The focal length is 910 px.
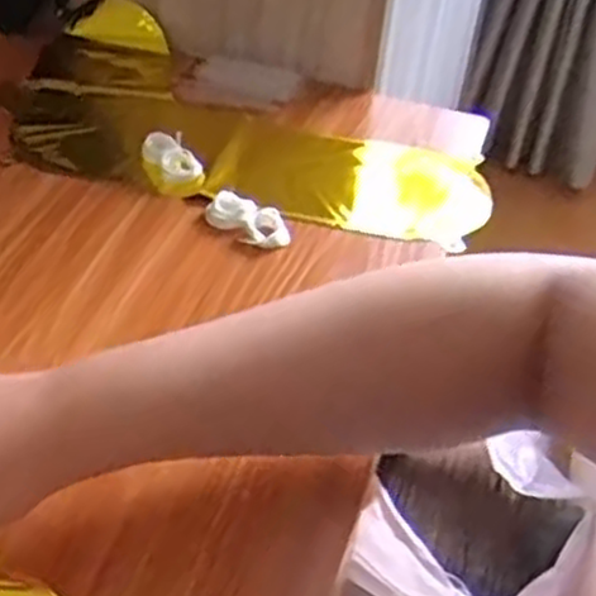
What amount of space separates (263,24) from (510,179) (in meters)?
1.297

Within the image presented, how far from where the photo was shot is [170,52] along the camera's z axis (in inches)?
31.50

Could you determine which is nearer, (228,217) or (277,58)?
(228,217)

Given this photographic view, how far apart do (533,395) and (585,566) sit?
0.688 meters

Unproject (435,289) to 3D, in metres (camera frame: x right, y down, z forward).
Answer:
(0.058, -0.004, 0.398)

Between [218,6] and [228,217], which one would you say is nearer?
[228,217]

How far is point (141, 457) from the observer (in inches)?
15.78

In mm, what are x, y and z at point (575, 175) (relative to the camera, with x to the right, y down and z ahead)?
(738, -329, 2549)

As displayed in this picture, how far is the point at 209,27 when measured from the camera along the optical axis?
80.9 cm

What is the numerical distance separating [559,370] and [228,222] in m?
0.275

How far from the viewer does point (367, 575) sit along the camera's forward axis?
111.4cm

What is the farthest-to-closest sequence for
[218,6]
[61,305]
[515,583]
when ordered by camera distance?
[515,583] → [218,6] → [61,305]

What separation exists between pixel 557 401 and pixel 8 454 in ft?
0.763

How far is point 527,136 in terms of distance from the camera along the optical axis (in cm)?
237.2

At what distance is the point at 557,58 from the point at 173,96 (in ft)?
5.000

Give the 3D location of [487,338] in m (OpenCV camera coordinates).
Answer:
(0.080, 0.017, 0.400)

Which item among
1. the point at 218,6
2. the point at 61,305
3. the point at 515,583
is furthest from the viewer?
the point at 515,583

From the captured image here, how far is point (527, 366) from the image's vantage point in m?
0.401

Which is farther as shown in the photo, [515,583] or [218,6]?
[515,583]

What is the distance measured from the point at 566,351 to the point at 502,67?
181.3 cm

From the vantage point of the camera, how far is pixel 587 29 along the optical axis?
1.969m

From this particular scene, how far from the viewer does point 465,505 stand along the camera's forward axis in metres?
1.033

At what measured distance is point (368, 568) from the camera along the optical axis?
3.635 feet
